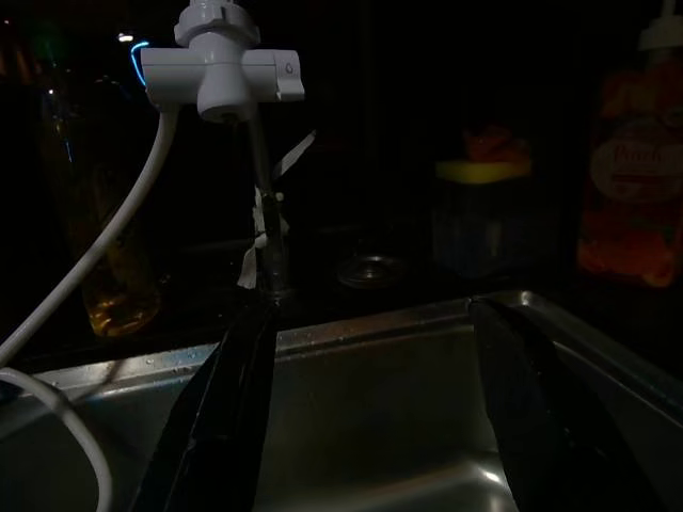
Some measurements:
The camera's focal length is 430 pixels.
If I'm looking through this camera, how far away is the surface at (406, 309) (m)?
Around 0.439 m
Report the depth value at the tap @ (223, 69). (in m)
Around 0.223 m
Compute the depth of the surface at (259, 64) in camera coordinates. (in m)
Around 0.228 m
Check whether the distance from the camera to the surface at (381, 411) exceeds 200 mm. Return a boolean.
True
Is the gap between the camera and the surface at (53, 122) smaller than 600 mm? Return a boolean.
True
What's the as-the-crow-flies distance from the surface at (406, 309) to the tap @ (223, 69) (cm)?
Around 29.5 cm
